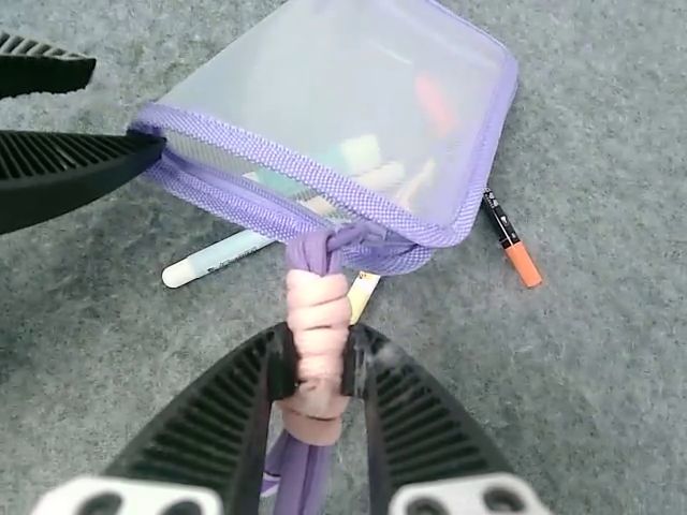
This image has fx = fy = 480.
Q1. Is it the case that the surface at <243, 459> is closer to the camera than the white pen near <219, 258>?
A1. Yes

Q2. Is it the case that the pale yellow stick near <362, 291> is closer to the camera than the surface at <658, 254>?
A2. Yes

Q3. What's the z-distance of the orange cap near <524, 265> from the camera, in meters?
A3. Depth: 0.271 m.

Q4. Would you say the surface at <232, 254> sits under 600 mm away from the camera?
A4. Yes

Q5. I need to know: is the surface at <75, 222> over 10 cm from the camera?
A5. Yes

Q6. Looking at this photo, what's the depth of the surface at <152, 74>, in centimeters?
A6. It's 27.5 cm away.

